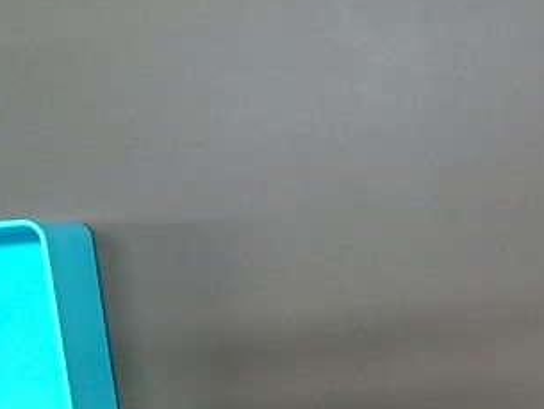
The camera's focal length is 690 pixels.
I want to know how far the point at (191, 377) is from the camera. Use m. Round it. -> 0.59 metres
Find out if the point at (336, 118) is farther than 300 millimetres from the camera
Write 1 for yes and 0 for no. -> 1
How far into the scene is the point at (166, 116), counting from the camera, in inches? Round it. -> 23 inches
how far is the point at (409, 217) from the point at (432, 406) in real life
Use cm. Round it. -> 16 centimetres
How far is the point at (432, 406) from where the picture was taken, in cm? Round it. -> 56 centimetres
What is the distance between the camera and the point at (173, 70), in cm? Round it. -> 57 centimetres
